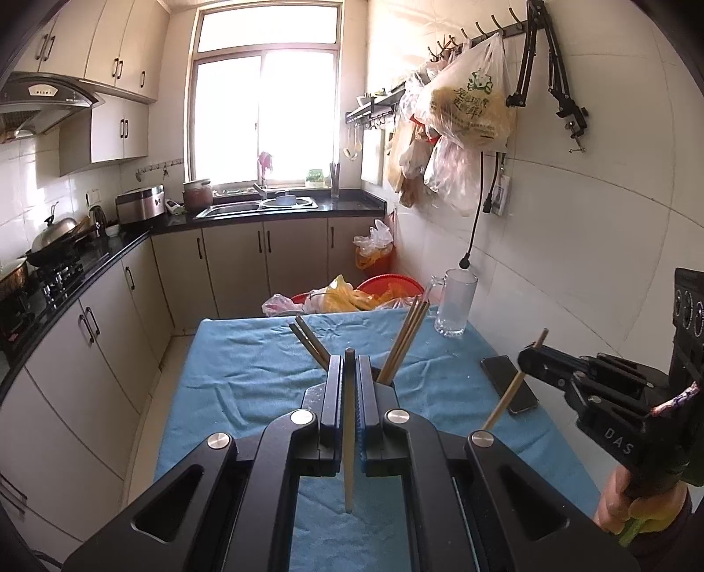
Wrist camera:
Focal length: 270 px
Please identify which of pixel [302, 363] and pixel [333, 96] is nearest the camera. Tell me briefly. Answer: pixel [302, 363]
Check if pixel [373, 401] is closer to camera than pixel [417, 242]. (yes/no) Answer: Yes
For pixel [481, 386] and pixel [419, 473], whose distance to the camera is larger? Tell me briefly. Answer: It would be pixel [481, 386].
